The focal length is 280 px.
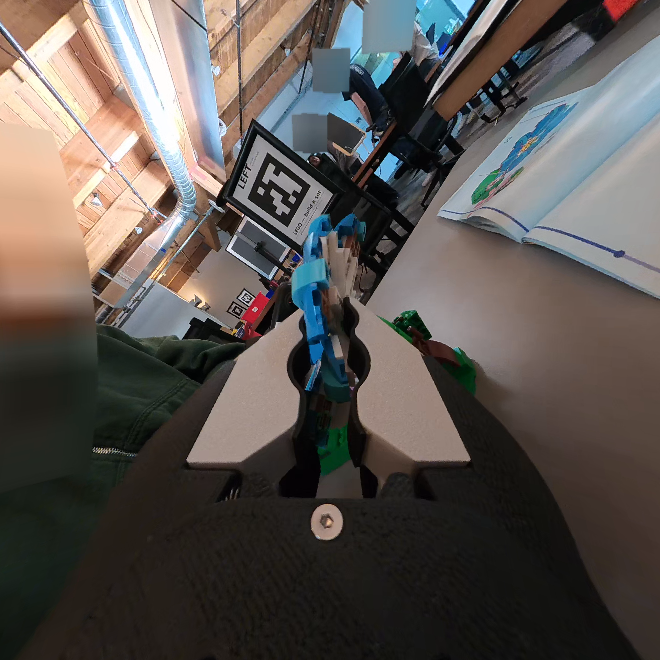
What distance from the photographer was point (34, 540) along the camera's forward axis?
20.2 cm

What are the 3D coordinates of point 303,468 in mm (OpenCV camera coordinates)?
(-16, 85, 169)

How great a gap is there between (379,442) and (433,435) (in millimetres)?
14

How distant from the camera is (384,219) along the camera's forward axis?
205.6cm

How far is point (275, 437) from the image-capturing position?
6.9 centimetres

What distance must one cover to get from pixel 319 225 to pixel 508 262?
0.440 feet

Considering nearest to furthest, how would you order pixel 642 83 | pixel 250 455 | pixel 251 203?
pixel 250 455 < pixel 642 83 < pixel 251 203

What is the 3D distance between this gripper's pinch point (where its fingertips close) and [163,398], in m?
0.302

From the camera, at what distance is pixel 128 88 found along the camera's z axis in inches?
95.55

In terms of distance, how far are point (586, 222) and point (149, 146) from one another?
5.543m

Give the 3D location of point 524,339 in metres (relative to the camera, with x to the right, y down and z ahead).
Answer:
(0.097, 0.005, 0.138)

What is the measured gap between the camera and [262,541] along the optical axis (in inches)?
1.87

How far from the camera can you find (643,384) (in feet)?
0.297

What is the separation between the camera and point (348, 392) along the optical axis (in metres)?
0.119

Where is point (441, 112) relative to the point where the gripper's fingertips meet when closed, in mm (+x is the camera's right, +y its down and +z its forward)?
(159, -296, 241)

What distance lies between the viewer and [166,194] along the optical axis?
497.3cm

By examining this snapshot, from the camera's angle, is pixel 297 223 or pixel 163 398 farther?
pixel 297 223

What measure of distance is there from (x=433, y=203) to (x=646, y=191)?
0.305m

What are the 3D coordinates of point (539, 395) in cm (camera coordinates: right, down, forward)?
(8.8, 2.7, 11.6)

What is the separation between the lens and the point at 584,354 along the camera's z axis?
4.37 inches

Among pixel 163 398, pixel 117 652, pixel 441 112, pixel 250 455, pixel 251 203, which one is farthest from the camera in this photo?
pixel 251 203

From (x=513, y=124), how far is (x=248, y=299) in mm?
4725

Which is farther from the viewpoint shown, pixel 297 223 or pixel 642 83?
pixel 297 223

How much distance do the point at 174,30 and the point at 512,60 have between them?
3470 mm

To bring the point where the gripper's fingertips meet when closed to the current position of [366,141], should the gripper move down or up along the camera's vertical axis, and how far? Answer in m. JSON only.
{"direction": "up", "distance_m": 2.387}

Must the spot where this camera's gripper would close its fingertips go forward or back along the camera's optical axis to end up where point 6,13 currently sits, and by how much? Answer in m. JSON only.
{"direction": "forward", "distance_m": 1.731}

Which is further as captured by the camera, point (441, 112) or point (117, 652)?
point (441, 112)
